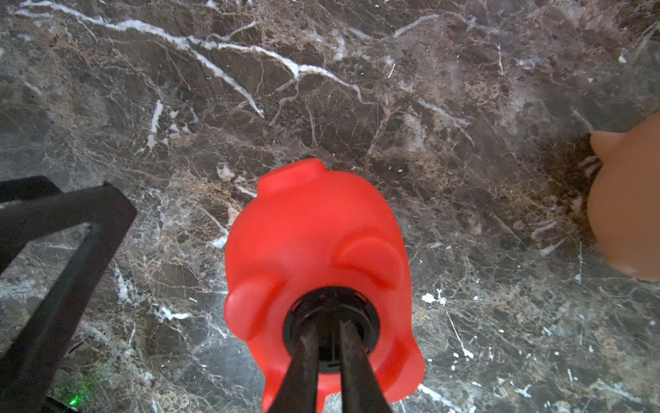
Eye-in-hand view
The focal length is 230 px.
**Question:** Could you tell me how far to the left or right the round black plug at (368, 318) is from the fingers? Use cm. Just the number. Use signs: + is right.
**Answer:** +1.6

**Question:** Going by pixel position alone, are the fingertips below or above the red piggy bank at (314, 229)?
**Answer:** below

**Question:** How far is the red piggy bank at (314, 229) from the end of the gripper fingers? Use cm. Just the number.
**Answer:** 4.2

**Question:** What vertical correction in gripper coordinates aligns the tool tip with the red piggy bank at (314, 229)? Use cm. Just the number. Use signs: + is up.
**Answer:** +3.6

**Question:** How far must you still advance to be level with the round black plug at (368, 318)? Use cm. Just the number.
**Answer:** 0.7

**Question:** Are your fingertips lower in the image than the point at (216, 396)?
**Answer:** no

